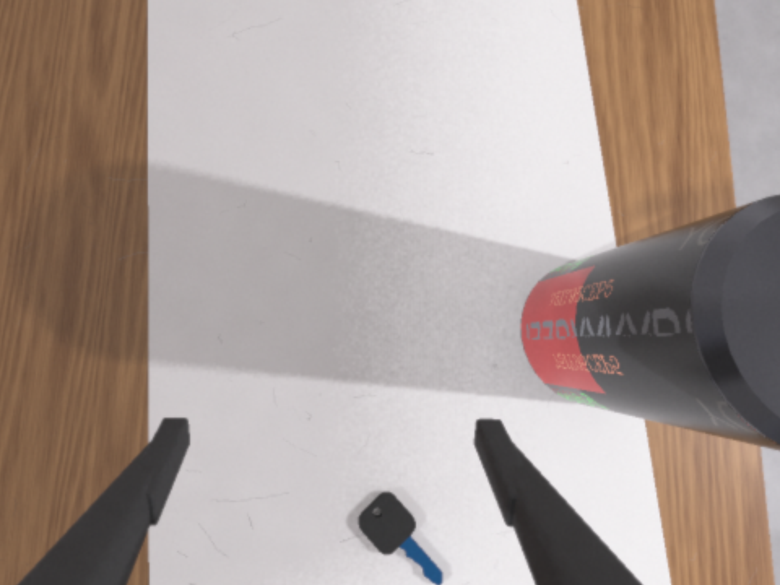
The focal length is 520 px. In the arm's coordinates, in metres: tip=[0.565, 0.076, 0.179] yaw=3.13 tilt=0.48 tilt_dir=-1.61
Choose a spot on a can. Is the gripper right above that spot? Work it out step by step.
Can: pixel (714, 327)
Spot straight below the gripper: (328, 389)
Offset right in the picture ≈ 0.091 m
Offset up in the picture ≈ 0.024 m
Picture right, in the arm's axes = (cos(yaw), sin(yaw)) = (cos(3.13), sin(3.13)) = (-1.000, 0.012)
Picture up, in the arm's axes = (-sin(yaw), cos(yaw)) = (-0.012, -1.000)
Move = offset right × picture right + offset up × picture up = 0.091 × (-1.000, 0.012) + 0.024 × (-0.012, -1.000) = (-0.091, -0.023) m
New position = tip + move = (0.565, 0.076) + (-0.091, -0.023) = (0.474, 0.053) m
Distance to move = √((-0.091)² + (-0.023)²) = 0.094 m
Lined up (within 0.02 m)? 0.094 ≥ 0.02, so no
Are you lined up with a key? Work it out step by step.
Key: pixel (395, 533)
Spot straight below the gripper: (328, 389)
Offset right in the picture ≈ 0.029 m
Offset up in the picture ≈ -0.060 m
Picture right, in the arm's axes = (cos(yaw), sin(yaw)) = (cos(3.13), sin(3.13)) = (-1.000, 0.012)
Picture up, in the arm's axes = (-sin(yaw), cos(yaw)) = (-0.012, -1.000)
Move = offset right × picture right + offset up × picture up = 0.029 × (-1.000, 0.012) + (-0.060) × (-0.012, -1.000) = (-0.028, 0.060) m
New position = tip + move = (0.565, 0.076) + (-0.028, 0.060) = (0.537, 0.136) m
Distance to move = √((-0.028)² + 0.060²) = 0.066 m
Lined up (within 0.02 m)? 0.066 ≥ 0.02, so no
